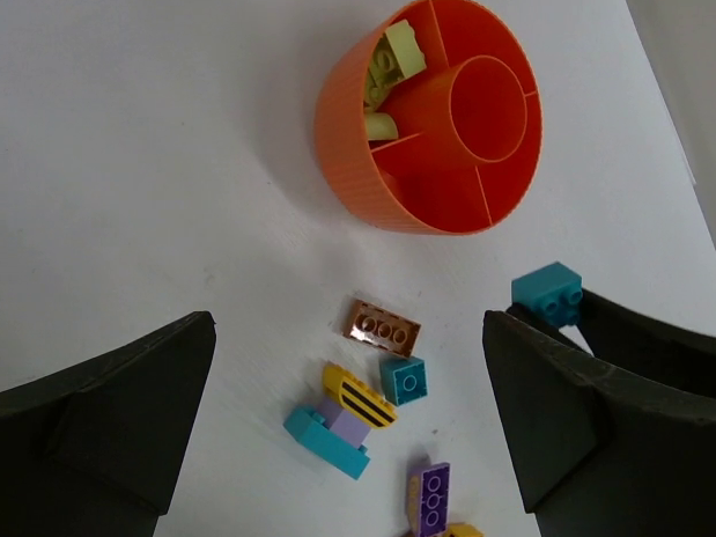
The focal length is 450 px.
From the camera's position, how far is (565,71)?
469 mm

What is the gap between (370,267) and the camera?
1.229 ft

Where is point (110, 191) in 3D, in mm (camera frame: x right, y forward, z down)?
(-154, 282, -48)

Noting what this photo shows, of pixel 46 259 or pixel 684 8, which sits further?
pixel 684 8

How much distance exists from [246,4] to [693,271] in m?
0.653

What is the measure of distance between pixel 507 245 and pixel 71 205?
36.6 centimetres

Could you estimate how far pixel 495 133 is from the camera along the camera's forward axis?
0.297 m

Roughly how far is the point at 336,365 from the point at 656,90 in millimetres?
520

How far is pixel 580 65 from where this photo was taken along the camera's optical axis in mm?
479

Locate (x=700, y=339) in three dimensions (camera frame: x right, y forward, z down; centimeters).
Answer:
(15.5, 20.0, 3.2)

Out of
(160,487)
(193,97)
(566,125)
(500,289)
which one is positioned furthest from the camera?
(566,125)

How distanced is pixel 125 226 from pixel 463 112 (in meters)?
0.238

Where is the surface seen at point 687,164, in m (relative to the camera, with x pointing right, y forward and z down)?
(0.439, 0.592, -0.138)

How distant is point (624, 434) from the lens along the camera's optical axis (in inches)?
2.72

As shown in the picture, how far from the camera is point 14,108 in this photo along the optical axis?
25.7 centimetres

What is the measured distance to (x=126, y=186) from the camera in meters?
0.286

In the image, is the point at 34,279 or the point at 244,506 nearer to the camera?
the point at 34,279

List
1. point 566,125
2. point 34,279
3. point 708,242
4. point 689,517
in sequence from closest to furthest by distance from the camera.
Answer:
point 689,517 < point 34,279 < point 566,125 < point 708,242

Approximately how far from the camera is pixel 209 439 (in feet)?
1.057

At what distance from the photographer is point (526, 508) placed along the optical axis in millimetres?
113

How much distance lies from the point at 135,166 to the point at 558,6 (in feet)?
1.430

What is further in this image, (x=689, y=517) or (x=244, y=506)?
(x=244, y=506)

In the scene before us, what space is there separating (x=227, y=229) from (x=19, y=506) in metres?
0.260
